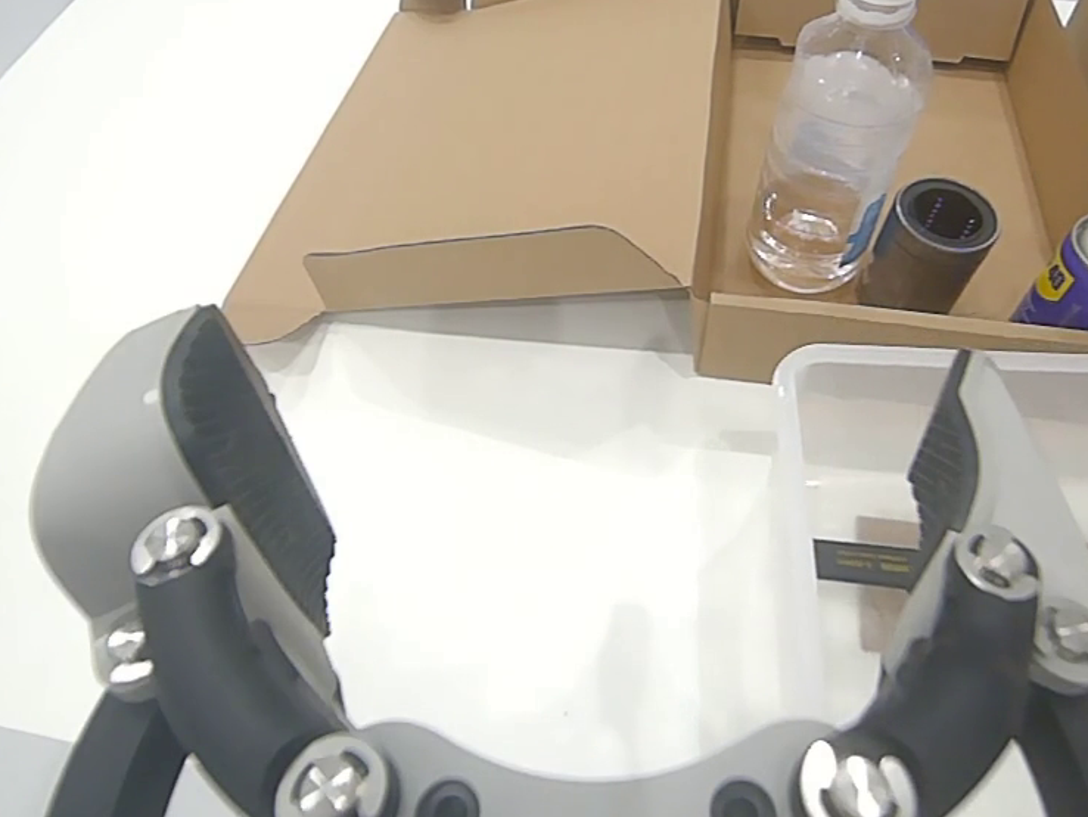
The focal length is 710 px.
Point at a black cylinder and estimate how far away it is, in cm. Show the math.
Position in the image: (939, 229)
Endpoints: (882, 228), (971, 273)
Size in pixels = sqrt((971 - 882)^2 + (273 - 228)^2) = 100 px
Real size ≈ 4.6 cm
Depth = focal length * real size / size in pixels = 710 * 4.6 / 100 = 32.7 cm
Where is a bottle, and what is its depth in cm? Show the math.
Position in the image: (861, 67)
Endpoints: (781, 97), (911, 135)
Size in pixels = sqrt((911 - 781)^2 + (135 - 97)^2) = 135 px
Real size ≈ 5.9 cm
Depth = focal length * real size / size in pixels = 710 * 5.9 / 135 = 31.0 cm
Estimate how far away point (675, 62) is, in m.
0.434
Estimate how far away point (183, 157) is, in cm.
48.7
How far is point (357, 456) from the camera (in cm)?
35.1
